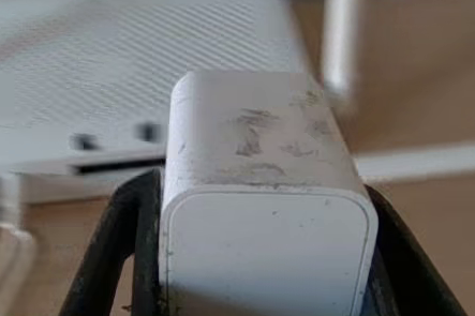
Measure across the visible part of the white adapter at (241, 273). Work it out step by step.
Physical size ≈ 2.9 cm
Edges: (161, 272), (366, 277)
Size in the image = √((366 − 161)² + (277 − 272)²) = 205 px
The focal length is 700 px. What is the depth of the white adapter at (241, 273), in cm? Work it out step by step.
Depth = focal length × physical size ÷ size in the image = 700 × 2.9 ÷ 205 = 9.9 cm
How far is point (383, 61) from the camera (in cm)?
41.9
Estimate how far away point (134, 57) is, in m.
0.369
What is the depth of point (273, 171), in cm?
9.4
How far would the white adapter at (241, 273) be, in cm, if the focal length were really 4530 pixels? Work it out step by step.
Depth = focal length × physical size ÷ size in the image = 4530 × 2.9 ÷ 205 = 64.1 cm
